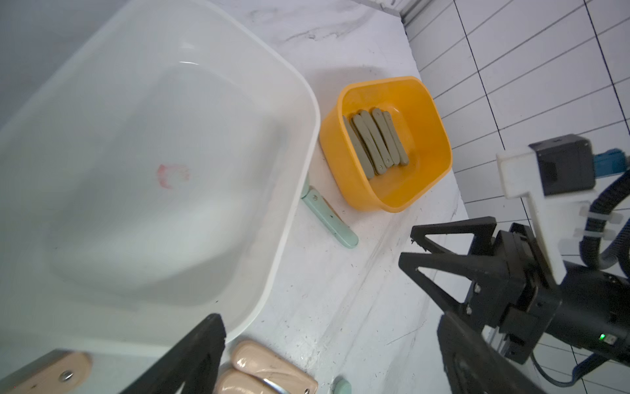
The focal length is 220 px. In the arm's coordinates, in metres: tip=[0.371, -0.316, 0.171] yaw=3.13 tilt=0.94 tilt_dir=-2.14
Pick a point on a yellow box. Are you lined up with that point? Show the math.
Yellow box: at (390, 192)
Spot straight below the gripper: (255, 300)
Gap right in the picture ≈ 0.232 m
Gap up in the picture ≈ 0.135 m
Picture right, in the arm's axes = (cos(yaw), sin(yaw)) = (cos(3.13), sin(3.13)) = (-1.000, 0.012)
Picture up, in the arm's axes = (-sin(yaw), cos(yaw)) = (-0.012, -1.000)
Move = gap right × picture right + gap up × picture up = 0.232 × (-1.000, 0.012) + 0.135 × (-0.012, -1.000) = (-0.234, -0.132) m
New position = tip + move = (0.371, -0.316) + (-0.234, -0.132) = (0.137, -0.448) m
Distance to move = √((-0.234)² + (-0.132)²) = 0.269 m
Lined up (within 0.02 m)? 0.269 ≥ 0.02, so no
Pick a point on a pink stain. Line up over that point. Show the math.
Pink stain: at (171, 173)
Spot straight below the gripper: (255, 300)
Gap right in the picture ≈ -0.066 m
Gap up in the picture ≈ 0.099 m
Picture right, in the arm's axes = (cos(yaw), sin(yaw)) = (cos(3.13), sin(3.13)) = (-1.000, 0.012)
Picture up, in the arm's axes = (-sin(yaw), cos(yaw)) = (-0.012, -1.000)
Move = gap right × picture right + gap up × picture up = -0.066 × (-1.000, 0.012) + 0.099 × (-0.012, -1.000) = (0.065, -0.100) m
New position = tip + move = (0.371, -0.316) + (0.065, -0.100) = (0.436, -0.416) m
Distance to move = √(0.065² + (-0.100)²) = 0.119 m
Lined up before moving (within 0.02 m)? 0.119 ≥ 0.02, so no
